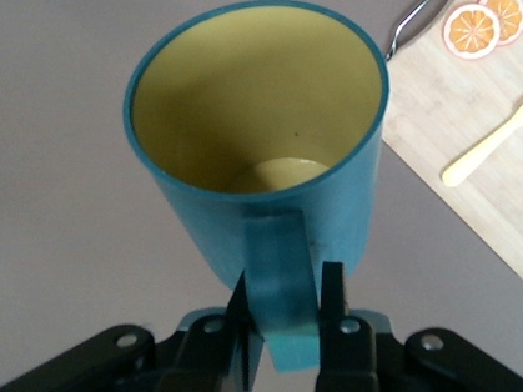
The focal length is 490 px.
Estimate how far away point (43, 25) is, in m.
0.471
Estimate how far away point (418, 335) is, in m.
0.113
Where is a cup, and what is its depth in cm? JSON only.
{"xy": [254, 107], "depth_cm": 20.1}
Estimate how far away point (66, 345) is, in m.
0.556
